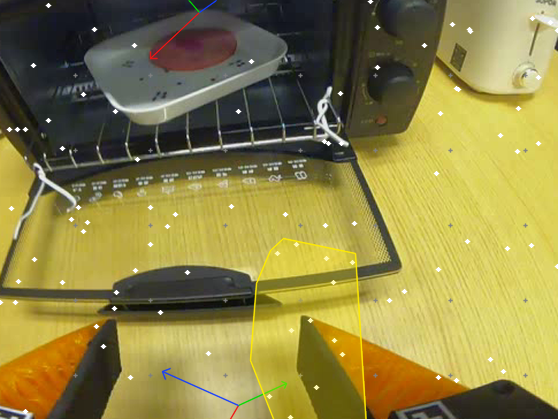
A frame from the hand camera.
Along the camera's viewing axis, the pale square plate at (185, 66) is 269 mm out.
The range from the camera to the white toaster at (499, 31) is 297 mm.
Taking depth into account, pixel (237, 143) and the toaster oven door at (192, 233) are 83 mm apart.
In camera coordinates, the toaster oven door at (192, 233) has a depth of 274 mm.
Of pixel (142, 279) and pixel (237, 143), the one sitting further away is pixel (237, 143).
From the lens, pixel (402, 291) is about 242 mm away.
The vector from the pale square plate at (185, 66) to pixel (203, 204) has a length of 127 mm.
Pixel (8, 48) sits 175 mm from the camera.
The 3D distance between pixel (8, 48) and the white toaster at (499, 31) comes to 433 mm.
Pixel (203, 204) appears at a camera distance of 291 mm.
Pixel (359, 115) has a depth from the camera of 286 mm.
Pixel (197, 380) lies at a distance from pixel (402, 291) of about 146 mm.
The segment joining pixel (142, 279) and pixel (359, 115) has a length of 210 mm.
